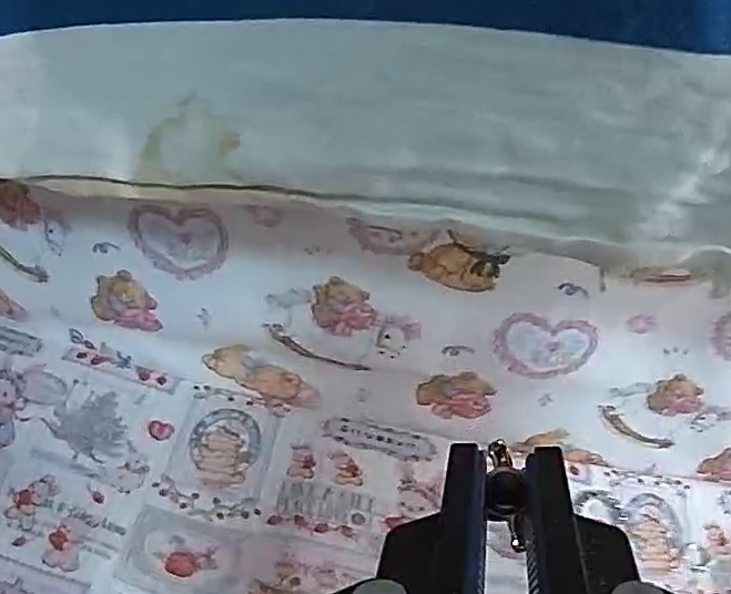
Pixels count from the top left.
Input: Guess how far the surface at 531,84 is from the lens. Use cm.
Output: about 10.7 centimeters
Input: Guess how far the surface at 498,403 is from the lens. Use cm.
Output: about 26.0 centimeters
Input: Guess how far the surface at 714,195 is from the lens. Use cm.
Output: about 10.7 centimeters
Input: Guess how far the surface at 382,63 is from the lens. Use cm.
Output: about 11.7 centimeters
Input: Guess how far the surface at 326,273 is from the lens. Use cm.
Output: about 22.9 centimeters
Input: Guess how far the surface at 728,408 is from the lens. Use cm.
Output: about 24.3 centimeters
